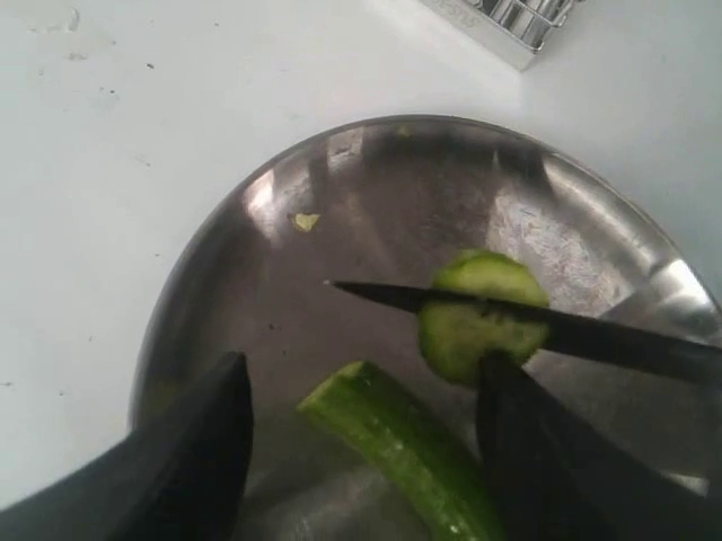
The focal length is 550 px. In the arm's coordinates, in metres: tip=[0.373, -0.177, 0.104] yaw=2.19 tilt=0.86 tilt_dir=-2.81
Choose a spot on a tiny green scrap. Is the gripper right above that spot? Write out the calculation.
Tiny green scrap: at (306, 221)
Where the gripper would land: (288, 438)
Offset right in the image ≈ 0.001 m
Offset up in the image ≈ 0.083 m
Image right, in the arm's axes = (cos(yaw), sin(yaw)) = (cos(2.19), sin(2.19)) = (-0.580, 0.814)
Image up, in the arm's axes = (-sin(yaw), cos(yaw)) = (-0.814, -0.580)
Move = offset right · image right + offset up · image up = 0.001 · (-0.580, 0.814) + 0.083 · (-0.814, -0.580) = (-0.068, -0.047) m
New position = tip + move = (0.373, -0.177) + (-0.068, -0.047) = (0.305, -0.224) m
Distance to move = √((-0.068)² + (-0.047)²) = 0.083 m
Lined up (within 0.02 m)? 0.083 ≥ 0.02, so no
